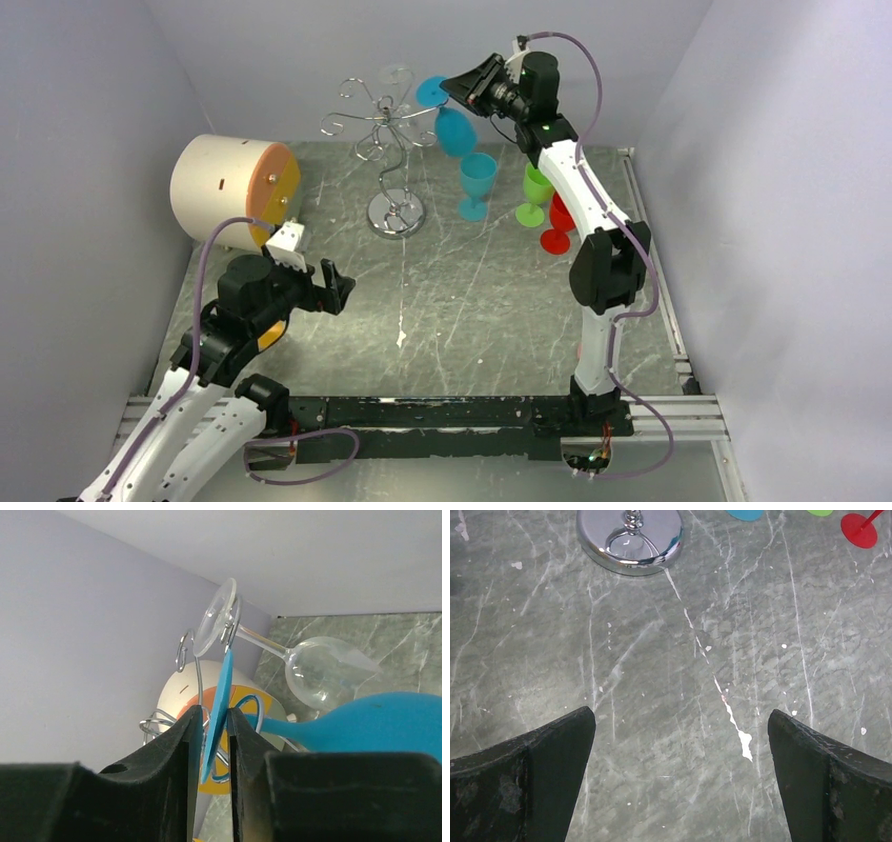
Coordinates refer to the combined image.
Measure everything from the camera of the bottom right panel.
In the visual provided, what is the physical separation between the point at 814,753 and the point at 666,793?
267 mm

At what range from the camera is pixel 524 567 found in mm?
383

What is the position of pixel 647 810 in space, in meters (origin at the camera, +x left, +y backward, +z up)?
(0.025, -0.321, -0.145)

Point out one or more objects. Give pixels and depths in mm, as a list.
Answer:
- table [680,725]: 354 mm

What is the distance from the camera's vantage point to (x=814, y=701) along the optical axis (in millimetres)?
392

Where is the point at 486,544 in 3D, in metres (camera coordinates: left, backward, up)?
(0.228, -0.383, 0.162)

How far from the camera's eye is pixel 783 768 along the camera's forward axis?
120 mm

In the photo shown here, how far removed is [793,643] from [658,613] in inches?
7.67

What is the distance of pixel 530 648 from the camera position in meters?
0.353

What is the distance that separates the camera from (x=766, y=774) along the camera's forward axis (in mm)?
353

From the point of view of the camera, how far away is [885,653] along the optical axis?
43.6 cm

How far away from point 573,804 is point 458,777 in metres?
0.069

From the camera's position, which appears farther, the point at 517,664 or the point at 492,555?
the point at 492,555

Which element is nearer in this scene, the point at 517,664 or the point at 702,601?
the point at 517,664

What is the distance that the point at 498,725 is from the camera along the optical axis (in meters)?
0.324

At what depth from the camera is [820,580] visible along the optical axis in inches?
18.03

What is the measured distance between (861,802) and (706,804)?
29.2 centimetres

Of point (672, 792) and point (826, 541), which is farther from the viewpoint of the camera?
point (826, 541)
